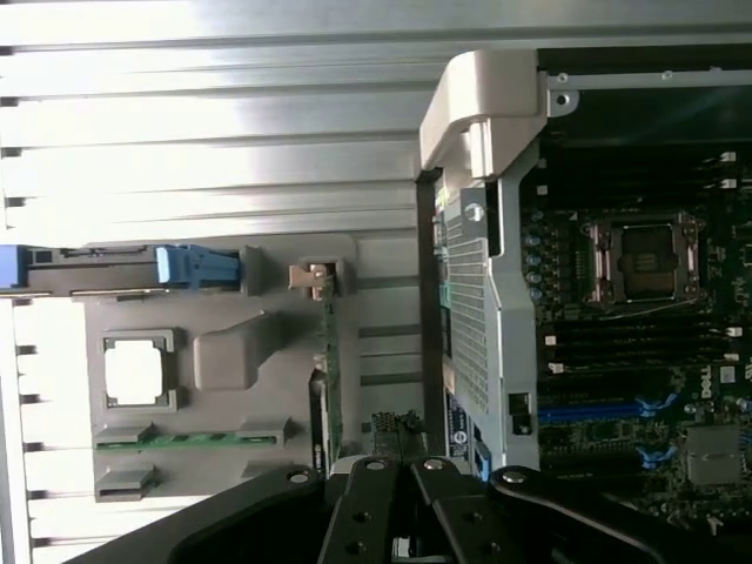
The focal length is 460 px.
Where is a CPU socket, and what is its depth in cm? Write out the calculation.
Pixel: (646, 257)
Edge pixels: (594, 262), (698, 256)
Apparent size = sqrt((698 - 594)^2 + (262 - 256)^2) = 104 px
True size ≈ 8.6 cm
Depth = focal length * true size / apparent size = 460 * 8.6 / 104 = 38.0 cm
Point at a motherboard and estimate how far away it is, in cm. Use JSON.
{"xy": [638, 234], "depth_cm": 36.3}
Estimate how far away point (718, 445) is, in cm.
36.8
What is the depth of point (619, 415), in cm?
36.4
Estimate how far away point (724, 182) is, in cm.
35.1
